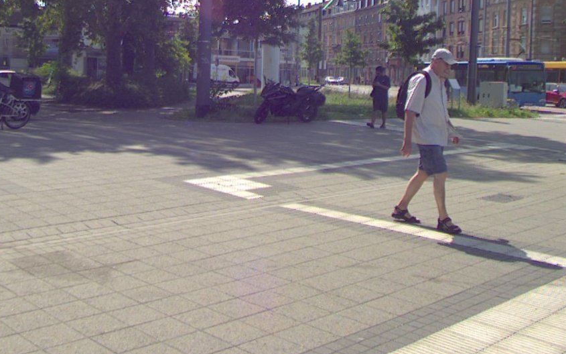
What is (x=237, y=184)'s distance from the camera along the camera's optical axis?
29.4 feet

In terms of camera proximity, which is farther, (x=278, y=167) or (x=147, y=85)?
(x=147, y=85)

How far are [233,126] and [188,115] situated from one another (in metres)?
3.43

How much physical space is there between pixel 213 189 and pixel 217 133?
6275 mm

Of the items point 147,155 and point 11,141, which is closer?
point 147,155

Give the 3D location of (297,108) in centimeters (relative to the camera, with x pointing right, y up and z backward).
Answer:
(37, 183, -1870)

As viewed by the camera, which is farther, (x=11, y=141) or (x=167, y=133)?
(x=167, y=133)

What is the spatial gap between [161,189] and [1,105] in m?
7.69

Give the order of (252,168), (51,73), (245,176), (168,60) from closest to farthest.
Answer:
1. (245,176)
2. (252,168)
3. (51,73)
4. (168,60)

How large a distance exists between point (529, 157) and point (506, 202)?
5.61m

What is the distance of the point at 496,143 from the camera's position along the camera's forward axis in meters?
16.0

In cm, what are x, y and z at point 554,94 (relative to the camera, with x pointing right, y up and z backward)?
(1759, 537, -4676)

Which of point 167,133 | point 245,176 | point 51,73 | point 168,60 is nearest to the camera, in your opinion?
point 245,176

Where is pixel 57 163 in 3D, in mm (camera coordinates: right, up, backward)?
(-3390, 167, -9671)

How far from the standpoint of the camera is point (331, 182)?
9.59 metres

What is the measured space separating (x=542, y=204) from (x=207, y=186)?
406 centimetres

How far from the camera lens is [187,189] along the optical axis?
333 inches

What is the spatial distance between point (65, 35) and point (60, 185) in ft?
93.2

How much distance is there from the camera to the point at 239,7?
66.9 ft

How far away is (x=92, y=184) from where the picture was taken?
8.33 metres

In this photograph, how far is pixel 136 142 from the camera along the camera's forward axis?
1252 centimetres

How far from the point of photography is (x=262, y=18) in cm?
2085

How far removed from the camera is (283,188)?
905 centimetres
